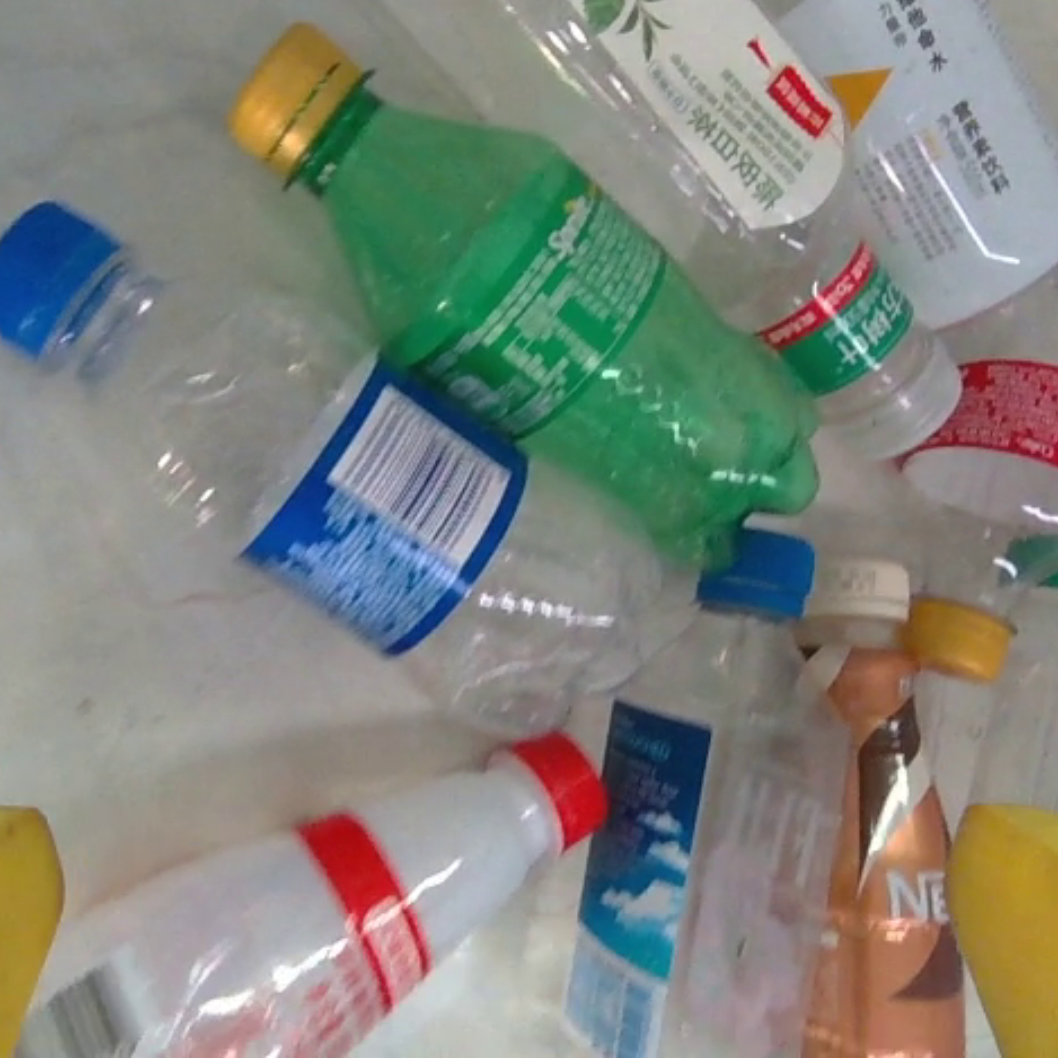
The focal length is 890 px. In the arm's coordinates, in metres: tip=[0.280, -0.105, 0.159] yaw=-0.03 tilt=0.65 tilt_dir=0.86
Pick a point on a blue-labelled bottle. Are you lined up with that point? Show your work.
Blue-labelled bottle: at (384, 506)
Spot straight below the gripper: (251, 681)
Gap right in the picture ≈ 0.016 m
Gap up in the picture ≈ 0.040 m
Picture right, in the arm's axes = (cos(yaw), sin(yaw)) = (cos(-0.03), sin(-0.03)) = (1.000, -0.030)
Picture up, in the arm's axes = (-sin(yaw), cos(yaw)) = (0.030, 1.000)
Move = gap right × picture right + gap up × picture up = 0.016 × (1.000, -0.030) + 0.040 × (0.030, 1.000) = (0.017, 0.040) m
New position = tip + move = (0.280, -0.105) + (0.017, 0.040) = (0.297, -0.065) m
Distance to move = √(0.017² + 0.040²) = 0.043 m
Lined up (within 0.02 m)? 0.043 ≥ 0.02, so no
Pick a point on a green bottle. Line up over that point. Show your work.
Green bottle: at (553, 339)
Spot straight below the gripper: (251, 681)
Gap right in the picture ≈ 0.052 m
Gap up in the picture ≈ 0.077 m
Picture right, in the arm's axes = (cos(yaw), sin(yaw)) = (cos(-0.03), sin(-0.03)) = (1.000, -0.030)
Picture up, in the arm's axes = (-sin(yaw), cos(yaw)) = (0.030, 1.000)
Move = gap right × picture right + gap up × picture up = 0.052 × (1.000, -0.030) + 0.077 × (0.030, 1.000) = (0.054, 0.075) m
New position = tip + move = (0.280, -0.105) + (0.054, 0.075) = (0.334, -0.030) m
Distance to move = √(0.054² + 0.075²) = 0.092 m
Lined up to begin with (within 0.02 m)? 0.092 ≥ 0.02, so no
